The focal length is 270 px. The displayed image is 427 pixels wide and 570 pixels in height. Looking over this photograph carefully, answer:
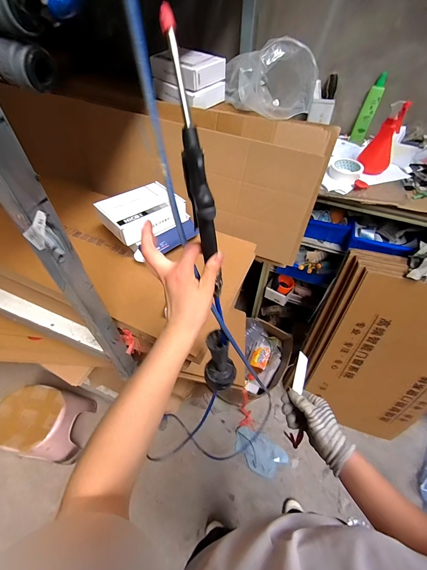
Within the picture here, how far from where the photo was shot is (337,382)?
115.0 cm

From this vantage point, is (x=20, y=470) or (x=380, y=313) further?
(x=20, y=470)

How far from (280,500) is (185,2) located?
200.2cm

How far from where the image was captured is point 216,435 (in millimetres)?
1354

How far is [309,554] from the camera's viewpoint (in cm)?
26.7

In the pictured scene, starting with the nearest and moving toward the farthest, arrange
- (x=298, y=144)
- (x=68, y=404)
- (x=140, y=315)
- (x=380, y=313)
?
(x=140, y=315) < (x=298, y=144) < (x=380, y=313) < (x=68, y=404)

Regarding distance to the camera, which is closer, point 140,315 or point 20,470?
point 140,315

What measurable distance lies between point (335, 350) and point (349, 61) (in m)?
1.03

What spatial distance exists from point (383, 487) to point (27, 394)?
1315 millimetres

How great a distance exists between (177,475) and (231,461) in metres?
0.26

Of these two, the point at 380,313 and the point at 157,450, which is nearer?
the point at 380,313

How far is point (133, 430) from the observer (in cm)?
29.6

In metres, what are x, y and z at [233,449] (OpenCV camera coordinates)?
(0.099, 0.814, 1.319)

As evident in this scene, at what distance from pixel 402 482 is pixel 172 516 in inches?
41.14

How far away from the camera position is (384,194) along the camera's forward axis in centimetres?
79.5

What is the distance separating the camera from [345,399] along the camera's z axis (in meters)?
1.20

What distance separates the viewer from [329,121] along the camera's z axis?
100.5 cm

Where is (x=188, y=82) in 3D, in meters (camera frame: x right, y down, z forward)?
(-0.070, -0.563, 0.743)

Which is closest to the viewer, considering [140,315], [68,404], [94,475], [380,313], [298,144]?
[94,475]

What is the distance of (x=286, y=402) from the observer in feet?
1.64

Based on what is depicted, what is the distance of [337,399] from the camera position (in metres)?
1.22

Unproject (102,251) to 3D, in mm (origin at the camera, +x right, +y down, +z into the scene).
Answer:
(-319, -97, 764)

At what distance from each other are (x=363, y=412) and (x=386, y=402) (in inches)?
4.67
